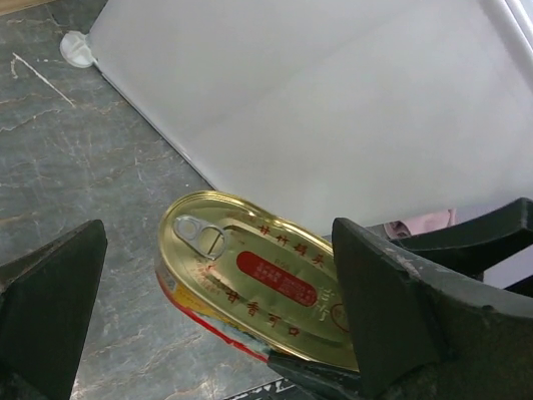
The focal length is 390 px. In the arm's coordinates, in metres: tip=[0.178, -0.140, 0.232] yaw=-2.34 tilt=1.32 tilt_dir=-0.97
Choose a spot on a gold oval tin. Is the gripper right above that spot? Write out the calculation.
Gold oval tin: at (259, 274)
Spot straight below the gripper: (50, 282)
Error right in the image ≈ 0.063 m
Error up in the image ≈ -0.007 m (measured in the arm's xy plane; from this camera angle, the point appears above the landing spot)
Image right, in the arm's axes = (cos(yaw), sin(yaw)) = (cos(-2.34), sin(-2.34)) = (-0.696, -0.718)
Image up, in the arm's axes = (-sin(yaw), cos(yaw)) = (0.718, -0.696)
Move = error right * image right + error up * image up = 0.063 * (-0.696, -0.718) + (-0.007) * (0.718, -0.696) = (-0.049, -0.040) m
Target = tip + move = (0.178, -0.140) + (-0.049, -0.040) = (0.129, -0.180) m
Length of the move = sqrt((-0.049)^2 + (-0.040)^2) = 0.063 m
Lined up (within 0.02 m)? 0.063 >= 0.02, so no
